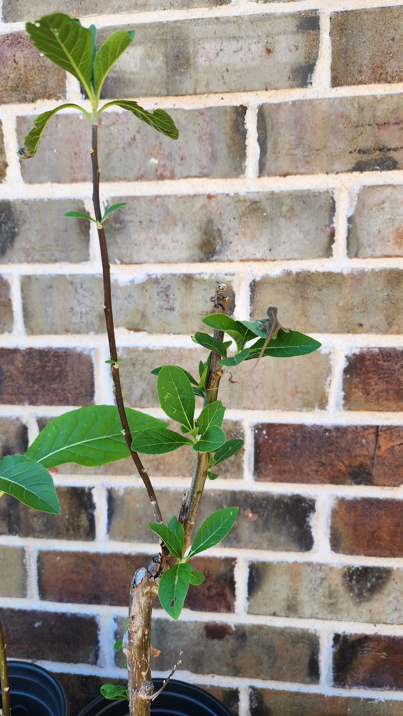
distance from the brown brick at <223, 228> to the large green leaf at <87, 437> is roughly 214 mm
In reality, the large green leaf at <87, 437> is 45 mm wide.
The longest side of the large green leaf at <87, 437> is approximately 106 mm.
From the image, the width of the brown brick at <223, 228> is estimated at 197 mm.
